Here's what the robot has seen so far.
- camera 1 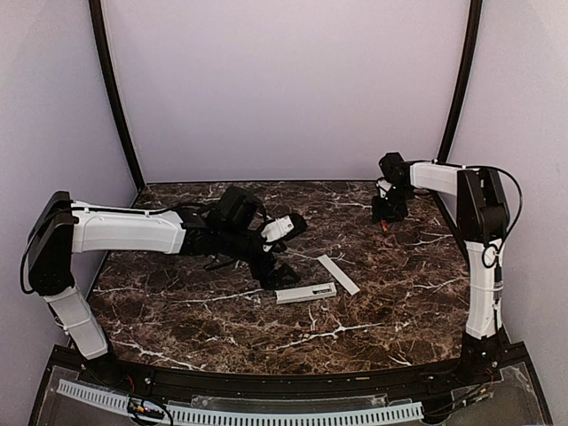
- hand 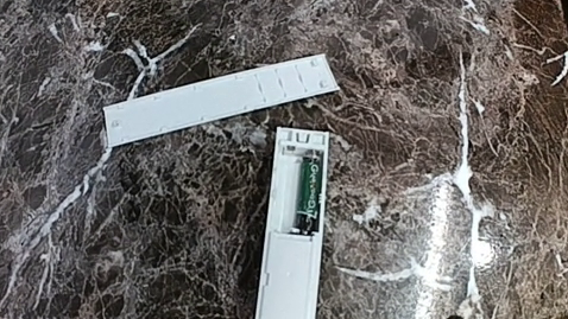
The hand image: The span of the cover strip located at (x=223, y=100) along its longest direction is fifteen centimetres.
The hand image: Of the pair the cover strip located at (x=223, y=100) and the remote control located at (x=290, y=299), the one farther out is the cover strip.
